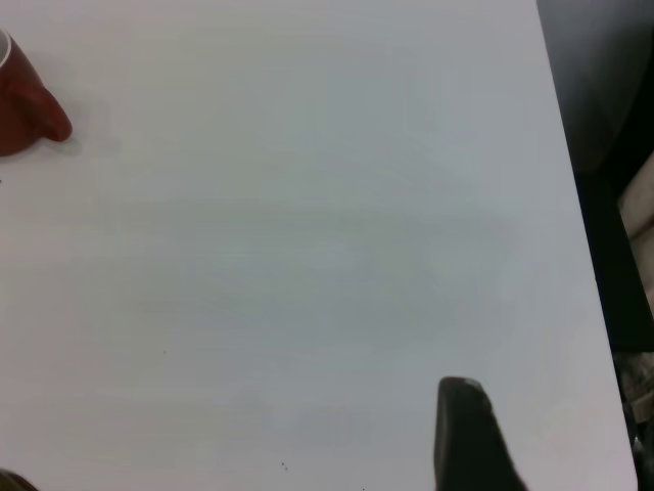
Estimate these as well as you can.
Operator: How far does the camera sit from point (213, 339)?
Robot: ~49.0 cm
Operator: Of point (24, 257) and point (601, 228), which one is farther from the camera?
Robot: point (601, 228)
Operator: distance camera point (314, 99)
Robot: ~61.3 cm
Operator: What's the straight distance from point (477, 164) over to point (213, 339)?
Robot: ~29.1 cm
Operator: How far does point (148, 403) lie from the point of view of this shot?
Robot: ~46.5 cm
